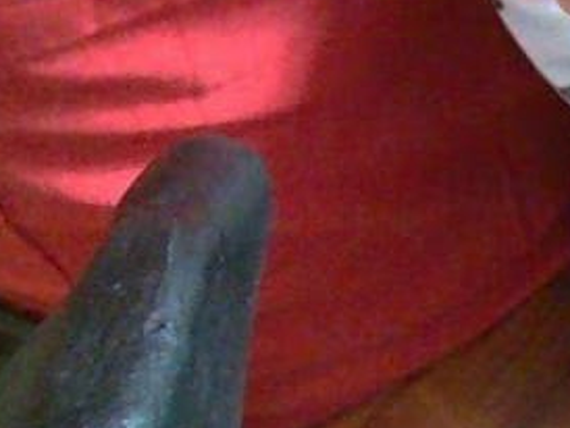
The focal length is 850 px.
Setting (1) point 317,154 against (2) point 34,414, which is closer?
(2) point 34,414

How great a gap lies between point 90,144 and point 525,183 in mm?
362

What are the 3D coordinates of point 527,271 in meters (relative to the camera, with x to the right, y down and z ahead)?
(0.186, 0.045, 0.630)

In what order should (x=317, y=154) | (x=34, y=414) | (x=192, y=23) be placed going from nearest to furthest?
1. (x=34, y=414)
2. (x=192, y=23)
3. (x=317, y=154)

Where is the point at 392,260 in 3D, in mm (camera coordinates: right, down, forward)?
(64, 28, 501)

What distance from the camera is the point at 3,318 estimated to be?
415 mm

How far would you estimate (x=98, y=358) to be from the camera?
0.213 feet

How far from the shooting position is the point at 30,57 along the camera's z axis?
0.766 feet

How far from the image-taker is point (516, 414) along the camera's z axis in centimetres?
63.6

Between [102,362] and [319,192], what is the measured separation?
33.3cm

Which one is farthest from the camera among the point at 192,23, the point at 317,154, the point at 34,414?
the point at 317,154

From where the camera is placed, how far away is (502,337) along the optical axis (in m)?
0.658

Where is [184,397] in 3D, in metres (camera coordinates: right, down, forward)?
(-0.008, 0.014, 0.068)

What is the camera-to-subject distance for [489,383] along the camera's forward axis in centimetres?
64.7

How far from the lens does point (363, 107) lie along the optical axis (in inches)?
14.52

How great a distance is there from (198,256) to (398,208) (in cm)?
39.2

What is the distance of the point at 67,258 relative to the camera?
350 mm

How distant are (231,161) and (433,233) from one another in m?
0.432

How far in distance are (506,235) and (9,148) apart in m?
0.400

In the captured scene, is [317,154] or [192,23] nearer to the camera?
[192,23]

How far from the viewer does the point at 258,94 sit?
0.315m

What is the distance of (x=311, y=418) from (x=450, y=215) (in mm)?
191

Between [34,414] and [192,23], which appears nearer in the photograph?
[34,414]
